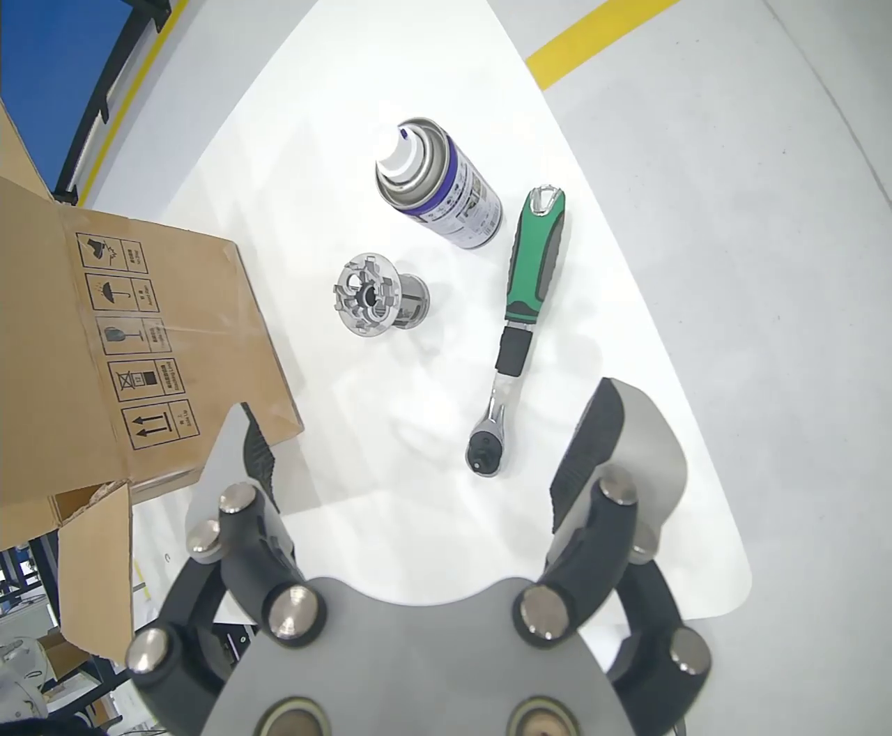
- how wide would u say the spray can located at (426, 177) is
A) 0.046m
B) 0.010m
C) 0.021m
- A
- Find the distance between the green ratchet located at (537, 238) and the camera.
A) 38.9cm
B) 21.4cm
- B
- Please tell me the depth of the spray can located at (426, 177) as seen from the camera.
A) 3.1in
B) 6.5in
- B
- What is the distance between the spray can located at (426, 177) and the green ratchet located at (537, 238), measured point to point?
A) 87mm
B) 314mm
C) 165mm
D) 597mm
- A
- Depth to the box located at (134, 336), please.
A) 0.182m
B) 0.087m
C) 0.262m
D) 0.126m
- C
